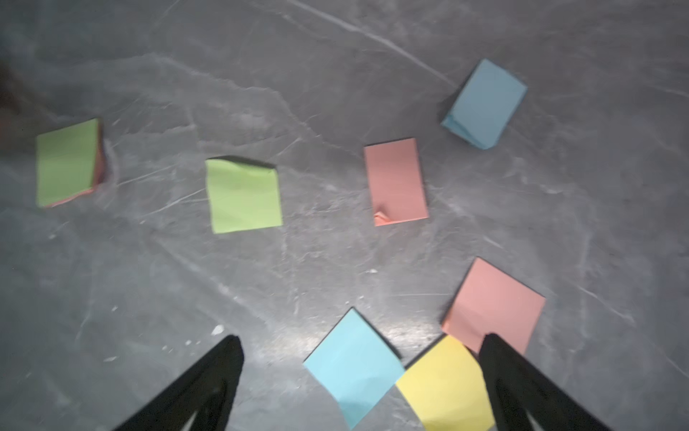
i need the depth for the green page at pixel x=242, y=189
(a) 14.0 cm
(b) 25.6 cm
b
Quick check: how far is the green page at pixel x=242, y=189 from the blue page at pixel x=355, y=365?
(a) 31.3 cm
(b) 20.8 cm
b
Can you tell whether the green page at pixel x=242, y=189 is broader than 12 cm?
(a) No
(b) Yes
a
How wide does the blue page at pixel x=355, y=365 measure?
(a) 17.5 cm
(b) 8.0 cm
b
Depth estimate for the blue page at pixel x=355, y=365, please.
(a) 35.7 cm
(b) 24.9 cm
b
